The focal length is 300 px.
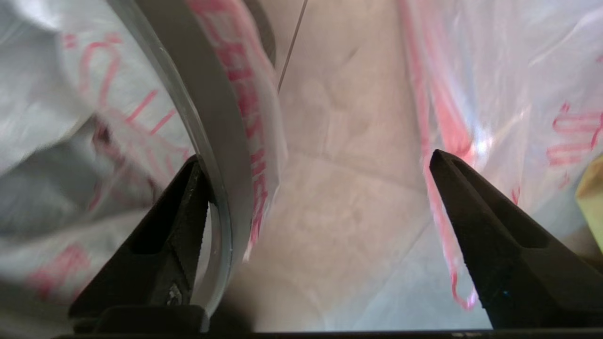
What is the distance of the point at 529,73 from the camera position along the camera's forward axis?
0.278 m

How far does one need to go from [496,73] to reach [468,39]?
0.134ft

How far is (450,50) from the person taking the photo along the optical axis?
0.269 m

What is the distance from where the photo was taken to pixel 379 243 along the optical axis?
532 millimetres

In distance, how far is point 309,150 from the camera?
17.13 inches

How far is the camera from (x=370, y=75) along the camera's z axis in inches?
14.68

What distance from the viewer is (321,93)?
0.387m

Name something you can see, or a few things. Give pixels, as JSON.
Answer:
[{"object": "hoop", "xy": [216, 109]}]

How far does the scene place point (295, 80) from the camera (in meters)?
0.378

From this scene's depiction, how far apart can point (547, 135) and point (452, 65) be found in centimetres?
12.3

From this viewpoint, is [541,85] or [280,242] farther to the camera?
[280,242]

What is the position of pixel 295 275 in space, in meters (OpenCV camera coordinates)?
(-0.014, 0.199, 0.575)

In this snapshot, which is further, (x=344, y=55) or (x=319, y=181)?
(x=319, y=181)

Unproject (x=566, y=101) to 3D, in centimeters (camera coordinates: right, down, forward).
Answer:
(25.3, -6.6, 28.5)

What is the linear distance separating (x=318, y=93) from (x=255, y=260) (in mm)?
330

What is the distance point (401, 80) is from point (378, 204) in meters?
0.200

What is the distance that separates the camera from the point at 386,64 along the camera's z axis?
0.364 m

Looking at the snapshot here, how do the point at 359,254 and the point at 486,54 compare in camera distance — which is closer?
the point at 486,54
